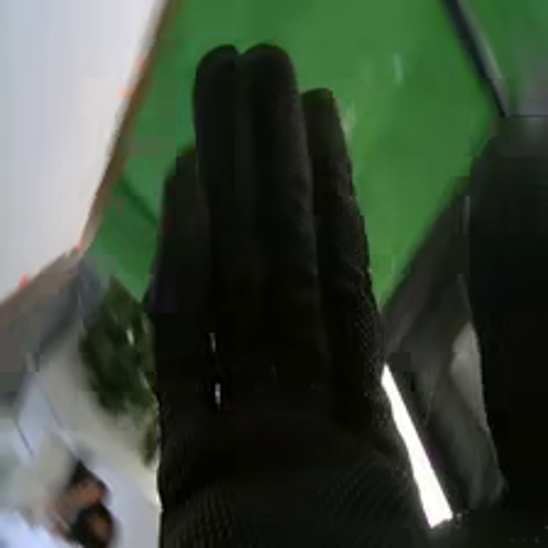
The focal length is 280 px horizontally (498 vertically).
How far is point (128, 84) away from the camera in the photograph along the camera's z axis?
1.062ft

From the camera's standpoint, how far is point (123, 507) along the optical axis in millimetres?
2754

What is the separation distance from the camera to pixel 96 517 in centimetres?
240.2

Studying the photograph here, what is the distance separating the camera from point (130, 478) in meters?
2.746

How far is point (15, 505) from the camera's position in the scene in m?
2.156

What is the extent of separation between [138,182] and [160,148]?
0.149 meters

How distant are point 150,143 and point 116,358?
2152 millimetres

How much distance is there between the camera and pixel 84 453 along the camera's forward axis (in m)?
2.554

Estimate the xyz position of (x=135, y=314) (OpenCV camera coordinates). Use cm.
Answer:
(-149.1, 25.3, 291.5)

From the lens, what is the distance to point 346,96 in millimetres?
1259

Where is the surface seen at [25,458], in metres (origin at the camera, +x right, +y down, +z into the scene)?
(-2.061, 0.864, 2.255)

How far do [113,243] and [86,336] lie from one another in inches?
79.40

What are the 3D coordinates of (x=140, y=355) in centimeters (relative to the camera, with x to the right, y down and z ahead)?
(-145.8, 50.7, 295.4)

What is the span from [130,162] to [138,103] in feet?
3.486

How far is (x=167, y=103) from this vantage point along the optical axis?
4.100 ft

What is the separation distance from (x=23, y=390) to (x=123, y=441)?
87.5 cm

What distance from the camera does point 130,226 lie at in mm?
1367

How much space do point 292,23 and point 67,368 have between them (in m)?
2.911
